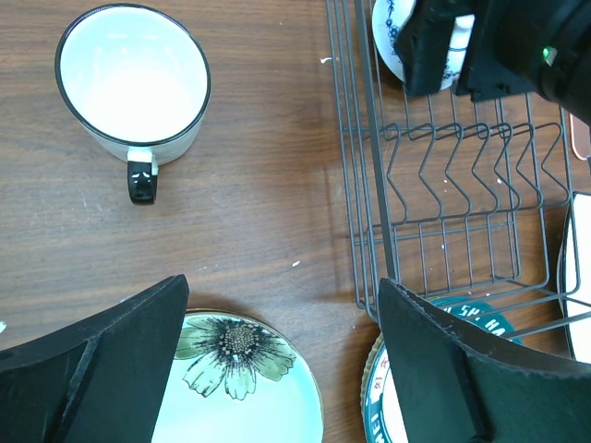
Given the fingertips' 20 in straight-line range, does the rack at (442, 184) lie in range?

Yes

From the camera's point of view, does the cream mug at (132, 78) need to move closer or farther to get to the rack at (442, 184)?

farther

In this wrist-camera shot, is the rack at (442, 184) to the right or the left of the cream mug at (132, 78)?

right

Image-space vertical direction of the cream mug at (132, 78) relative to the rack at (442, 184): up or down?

up

